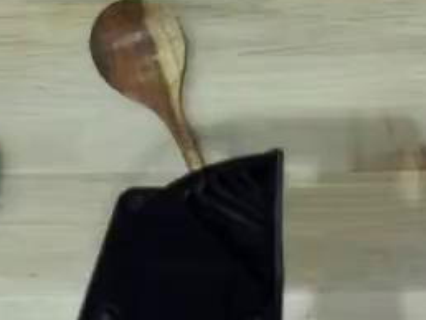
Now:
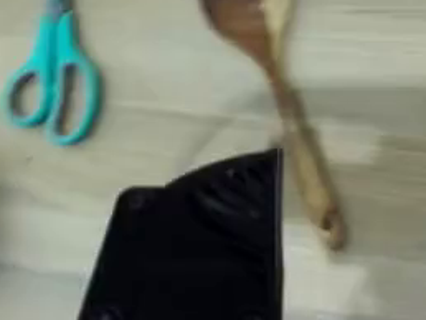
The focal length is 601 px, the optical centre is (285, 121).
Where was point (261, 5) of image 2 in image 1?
[156, 56]
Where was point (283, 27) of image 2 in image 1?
[180, 75]
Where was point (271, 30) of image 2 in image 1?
[169, 80]
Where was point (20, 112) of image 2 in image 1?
out of view
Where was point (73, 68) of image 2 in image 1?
out of view
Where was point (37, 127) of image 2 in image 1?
out of view
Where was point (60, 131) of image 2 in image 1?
out of view
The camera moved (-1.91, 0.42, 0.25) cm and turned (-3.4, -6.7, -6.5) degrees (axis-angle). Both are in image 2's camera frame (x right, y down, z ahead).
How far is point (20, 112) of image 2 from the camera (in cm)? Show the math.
Same point in image 1: out of view, so can't triangulate
Estimated depth ≈ 48.6 cm
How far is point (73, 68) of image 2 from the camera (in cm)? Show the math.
Same point in image 1: out of view, so can't triangulate
Estimated depth ≈ 48.2 cm
